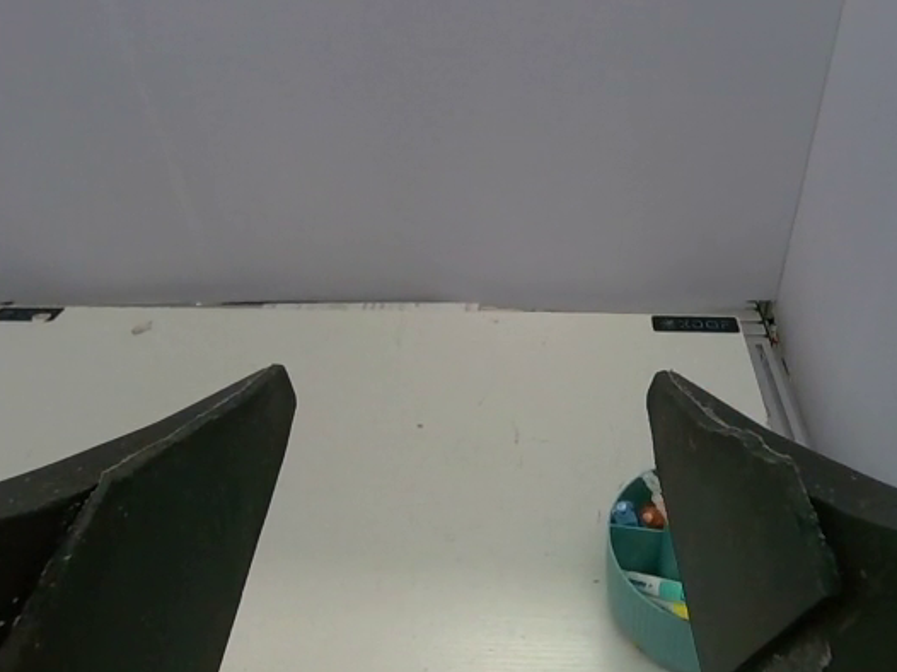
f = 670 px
<question>What is the forward (approach-axis) distance from the jaw tips to the teal organiser cup seen at (660, 633)? Roughly is fine. Tell me briefly.</question>
<answer>Approx. 43 millimetres.</answer>
<question>For alignment with the teal organiser cup seen at (660, 633), is a rightward move of the end effector required?</question>
<answer>yes</answer>
